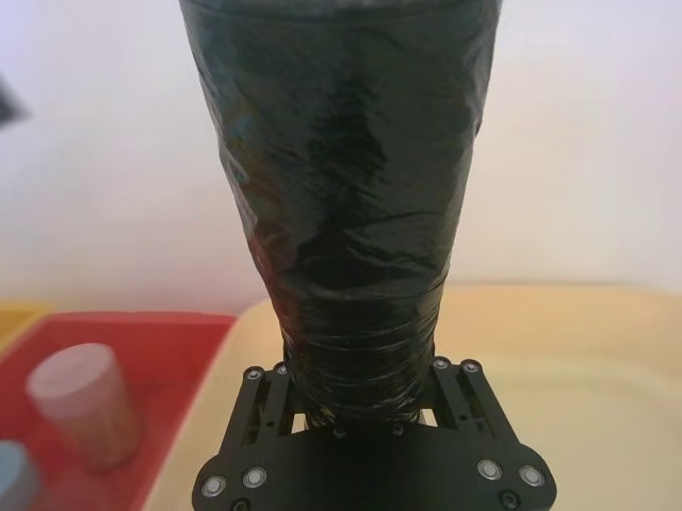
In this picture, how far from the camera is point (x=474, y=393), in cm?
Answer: Around 13.7 centimetres.
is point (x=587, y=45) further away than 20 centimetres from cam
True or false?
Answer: true
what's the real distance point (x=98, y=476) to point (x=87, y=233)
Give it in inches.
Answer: Best guess: 7.7 inches.
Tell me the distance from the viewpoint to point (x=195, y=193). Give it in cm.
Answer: 32.2 centimetres from the camera.
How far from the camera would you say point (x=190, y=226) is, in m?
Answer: The camera is 0.342 metres from point (x=190, y=226).
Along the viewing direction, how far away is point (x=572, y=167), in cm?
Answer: It's roughly 28.6 centimetres from the lens.
